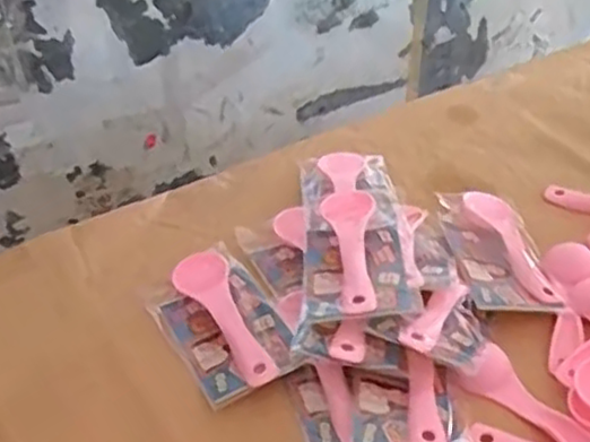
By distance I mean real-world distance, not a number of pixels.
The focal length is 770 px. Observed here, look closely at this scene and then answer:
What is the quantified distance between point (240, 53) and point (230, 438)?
32.72 inches

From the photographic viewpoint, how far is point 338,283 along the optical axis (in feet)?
1.53

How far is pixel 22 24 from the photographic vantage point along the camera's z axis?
96.8 centimetres

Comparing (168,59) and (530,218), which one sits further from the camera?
(168,59)

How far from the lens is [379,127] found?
648 millimetres

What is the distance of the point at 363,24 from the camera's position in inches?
49.38

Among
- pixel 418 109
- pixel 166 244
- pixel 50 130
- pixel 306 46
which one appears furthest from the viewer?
pixel 306 46

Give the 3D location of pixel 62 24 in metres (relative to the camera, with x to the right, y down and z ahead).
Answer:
(-0.296, -0.251, 1.008)

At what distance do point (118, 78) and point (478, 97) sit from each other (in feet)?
1.94

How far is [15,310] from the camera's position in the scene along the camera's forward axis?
1.636 feet

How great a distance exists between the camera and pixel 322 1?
1.18 m

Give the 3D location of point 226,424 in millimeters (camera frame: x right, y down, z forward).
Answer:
(-38, 113, 425)

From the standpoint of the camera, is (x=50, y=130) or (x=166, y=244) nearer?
(x=166, y=244)

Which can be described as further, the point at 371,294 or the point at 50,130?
the point at 50,130

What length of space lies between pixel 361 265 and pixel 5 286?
0.790ft

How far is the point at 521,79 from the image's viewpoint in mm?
704

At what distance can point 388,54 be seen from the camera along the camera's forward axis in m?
1.32

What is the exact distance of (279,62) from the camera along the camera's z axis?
1210mm

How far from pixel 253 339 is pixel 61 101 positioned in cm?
73.4

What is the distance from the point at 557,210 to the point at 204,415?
31.2 centimetres

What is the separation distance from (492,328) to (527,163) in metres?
0.20

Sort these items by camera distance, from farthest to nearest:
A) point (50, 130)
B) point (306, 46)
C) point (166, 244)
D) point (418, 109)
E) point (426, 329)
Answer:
point (306, 46), point (50, 130), point (418, 109), point (166, 244), point (426, 329)

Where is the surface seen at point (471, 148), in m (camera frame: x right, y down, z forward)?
(0.145, -0.059, 0.628)
